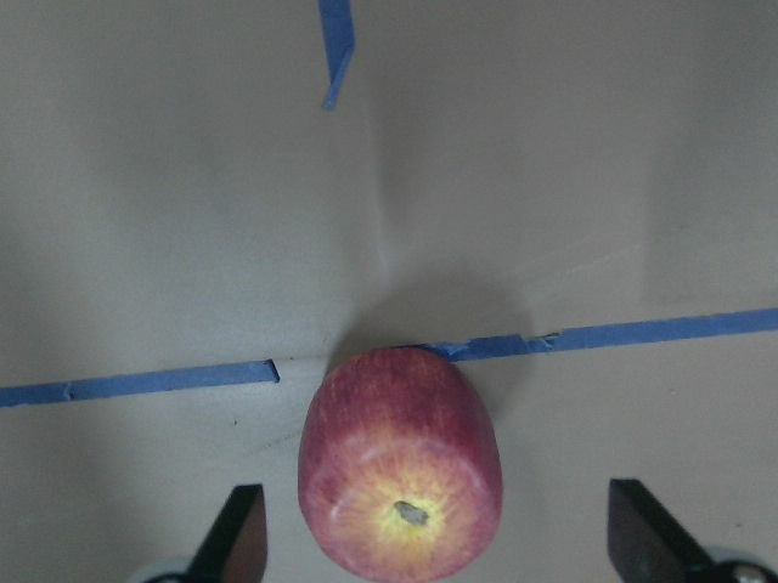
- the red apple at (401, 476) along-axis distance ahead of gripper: 14 millimeters
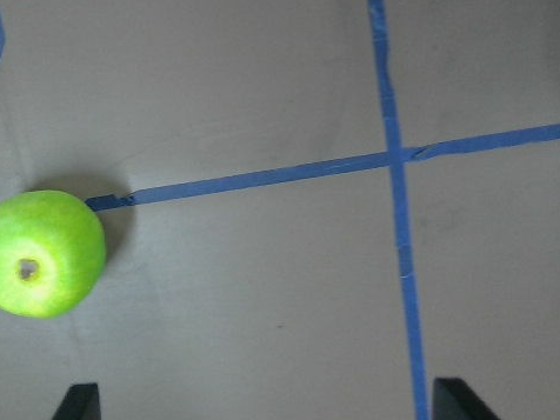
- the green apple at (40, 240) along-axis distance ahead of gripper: 160 millimeters
